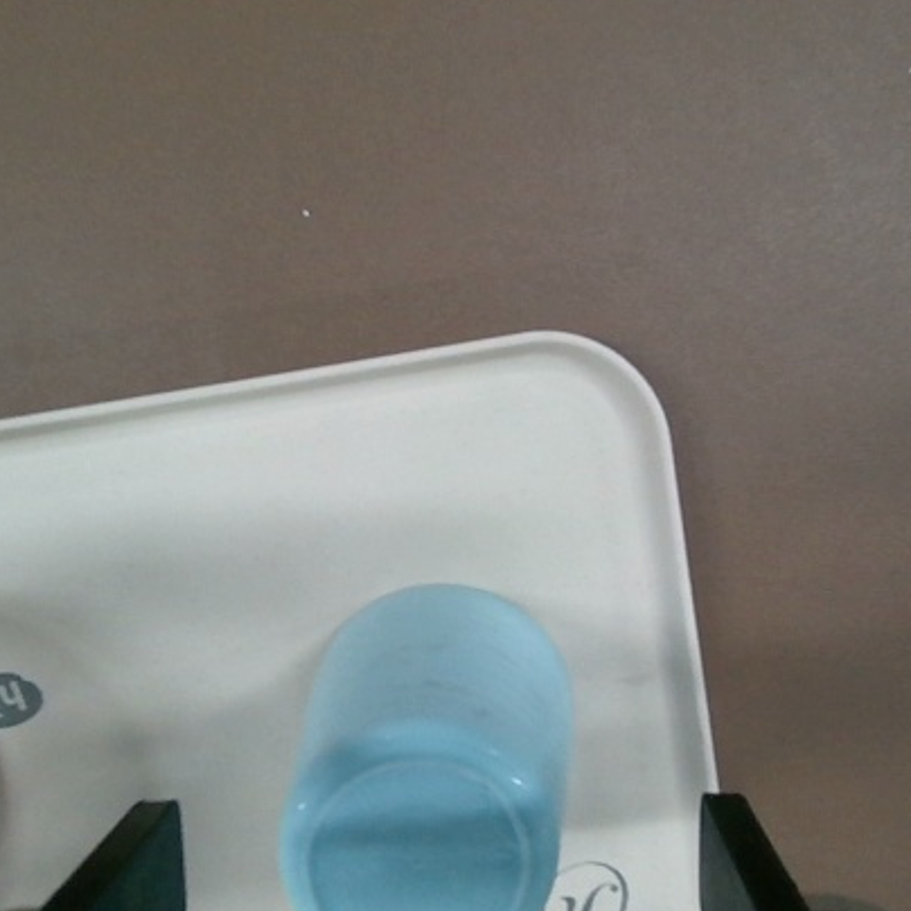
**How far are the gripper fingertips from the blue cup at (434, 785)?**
0.006 metres.

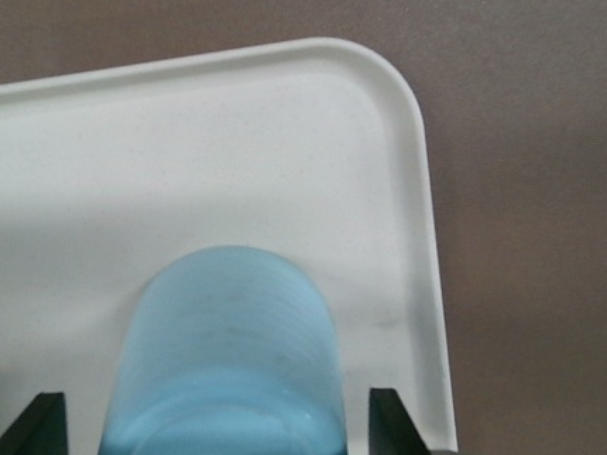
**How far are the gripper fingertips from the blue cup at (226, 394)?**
0.054 metres.

